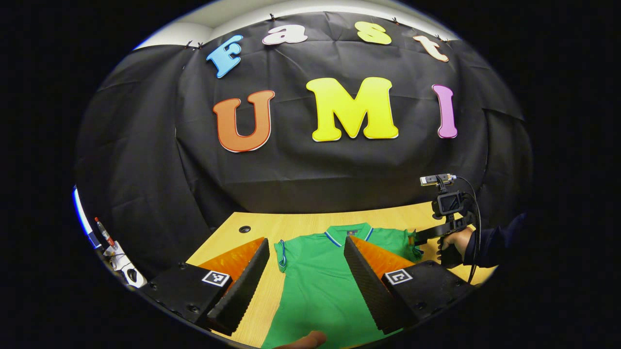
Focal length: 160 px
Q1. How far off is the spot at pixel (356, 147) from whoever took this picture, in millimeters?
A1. 551 mm.

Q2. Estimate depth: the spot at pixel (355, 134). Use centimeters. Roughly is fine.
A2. 54 cm.

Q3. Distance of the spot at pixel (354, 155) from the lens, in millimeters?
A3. 560 mm.

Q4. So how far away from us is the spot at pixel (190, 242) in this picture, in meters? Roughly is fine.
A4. 0.60 m.

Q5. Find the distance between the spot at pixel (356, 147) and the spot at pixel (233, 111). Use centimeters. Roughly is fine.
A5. 56 cm.

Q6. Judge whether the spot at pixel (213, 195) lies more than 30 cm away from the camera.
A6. Yes.

